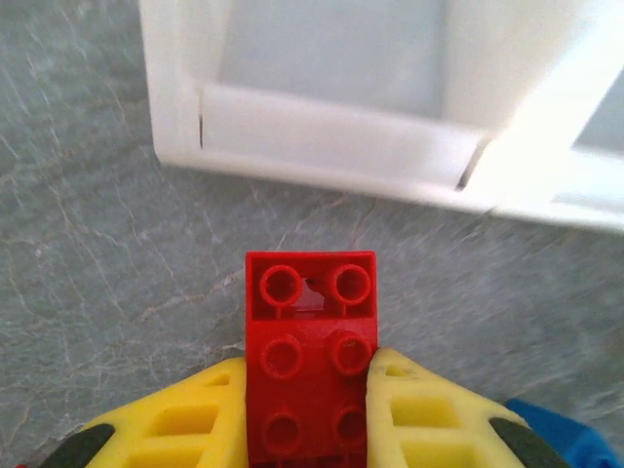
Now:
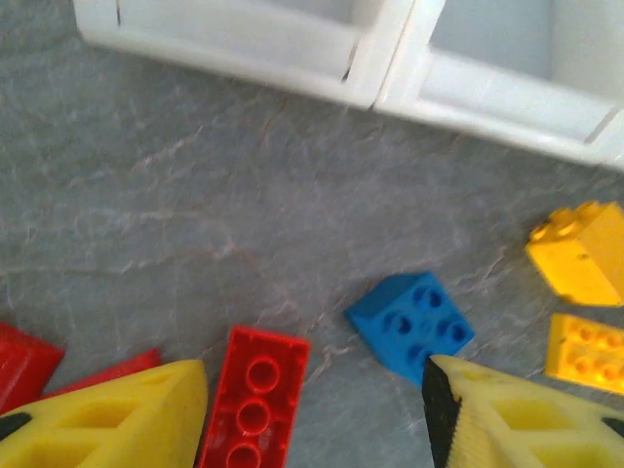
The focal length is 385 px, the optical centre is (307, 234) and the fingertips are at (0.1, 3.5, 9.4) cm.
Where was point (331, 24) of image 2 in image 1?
[451, 129]
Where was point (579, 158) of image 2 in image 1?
out of view
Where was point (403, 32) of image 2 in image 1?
[544, 135]
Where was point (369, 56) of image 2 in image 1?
[494, 162]
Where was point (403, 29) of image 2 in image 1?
[544, 132]
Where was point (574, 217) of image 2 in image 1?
out of view
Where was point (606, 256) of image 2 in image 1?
out of view
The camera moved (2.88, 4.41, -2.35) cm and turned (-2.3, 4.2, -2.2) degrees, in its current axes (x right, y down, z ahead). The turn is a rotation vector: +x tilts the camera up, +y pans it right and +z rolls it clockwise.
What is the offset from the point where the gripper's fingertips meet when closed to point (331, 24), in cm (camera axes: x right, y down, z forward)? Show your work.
Same point in image 1: (451, 129)
Lens distortion: small
With the camera's turn undone = (451, 129) rotated by (2.3, -4.2, 2.2) degrees = (425, 120)
Shift in y = 120 - 24 = 96 px
Pixels from centre = 120 - 234 = -114 px
Depth = (focal length * move down - pixels from centre * move ahead) / shift = (385 * 4.41 - (-114) * (-2.35)) / 96 = (1697.85 - 267.9) / 96 = 1429.95 / 96 = 14.9 cm
Right of the camera = (x - centre x) * depth / focal length = (331 - 307) * 14.9 / 385 = 0.9 cm
Down from the camera = (y - centre y) * depth / focal length = (24 - 234) * 14.9 / 385 = -8.1 cm
From the fingertips = (right, down, depth) - fingertips = (0.9, -8.1, 14.9) - (0.1, 3.5, 9.4) = (0.8, -11.6, 5.5) cm
Between the fingers? no
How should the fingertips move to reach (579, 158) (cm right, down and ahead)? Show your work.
Same point in image 1: out of view, so can't triangulate
Depth by eye: about 18.6 cm
Right of the camera: about 13.3 cm
Down from the camera: about -3.7 cm
From the fingertips = (right, down, depth) - fingertips = (13.3, -3.7, 18.6) - (0.1, 3.5, 9.4) = (13.2, -7.2, 9.2) cm
Between the fingers? no
